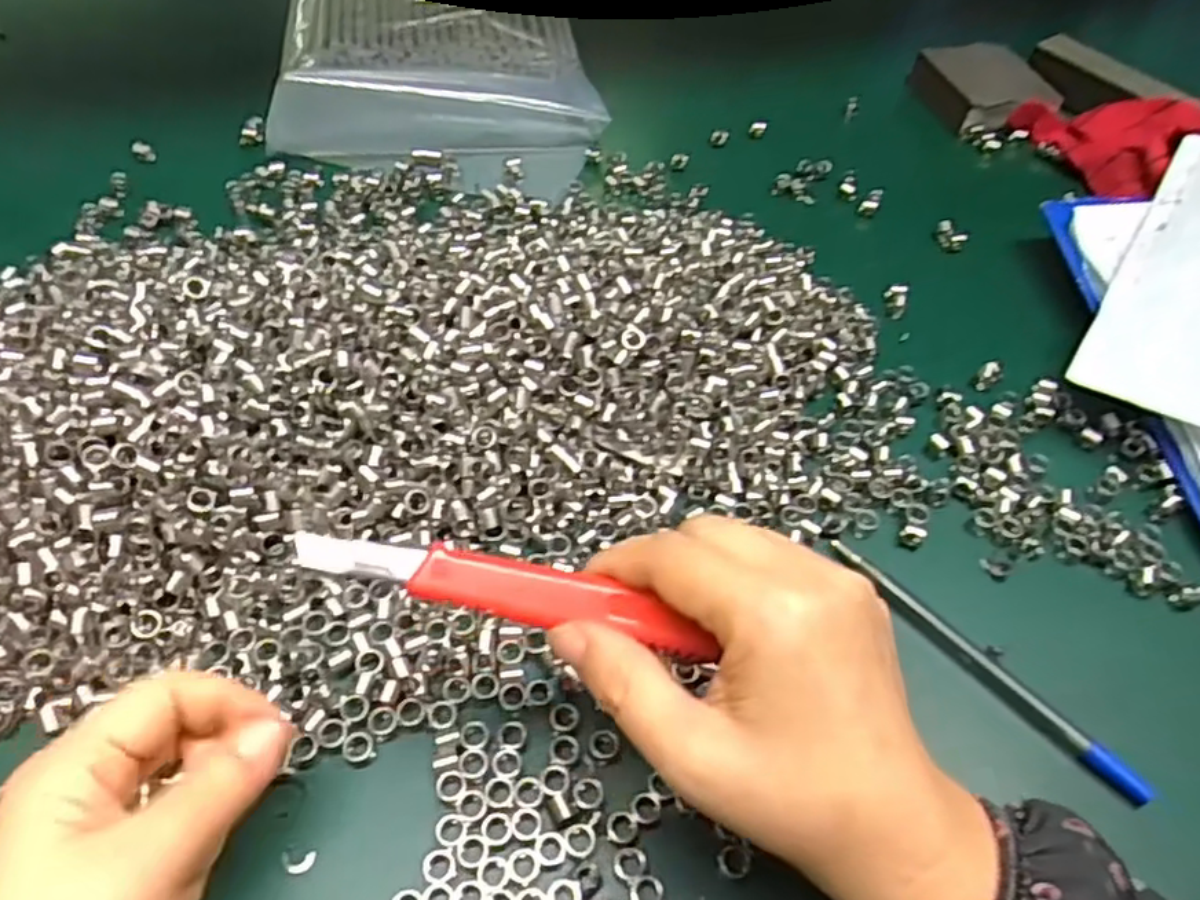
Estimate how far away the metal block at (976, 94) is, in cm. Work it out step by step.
Opposite edges: (908, 79), (1062, 101)
Actual span across the line of sight: about 11.1 cm
Span in pixels = sqrt((1062 - 908)^2 + (101 - 79)^2) = 156 px
Focal length: about 840 px
Depth = focal length * actual span / span in pixels = 840 * 11.1 / 156 = 59.8 cm
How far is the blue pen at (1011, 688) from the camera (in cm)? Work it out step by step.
Opposite edges: (830, 544), (1149, 800)
Actual span across the line of sight: about 16.2 cm
Span in pixels = sqrt((1149 - 830)^2 + (800 - 544)^2) = 409 px
Depth = focal length * actual span / span in pixels = 840 * 16.2 / 409 = 33.3 cm
